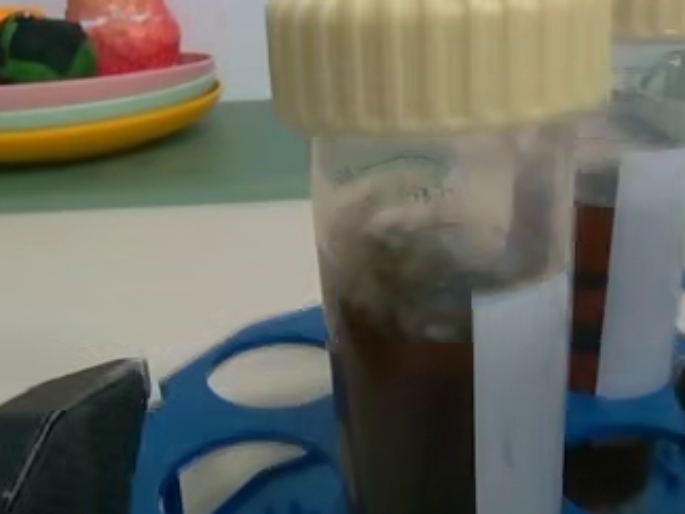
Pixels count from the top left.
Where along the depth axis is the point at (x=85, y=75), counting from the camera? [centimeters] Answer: approximately 46.5 cm
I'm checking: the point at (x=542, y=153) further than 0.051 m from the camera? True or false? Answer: true
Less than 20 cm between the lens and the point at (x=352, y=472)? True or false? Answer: true
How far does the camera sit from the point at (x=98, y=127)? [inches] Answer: approximately 17.1 in
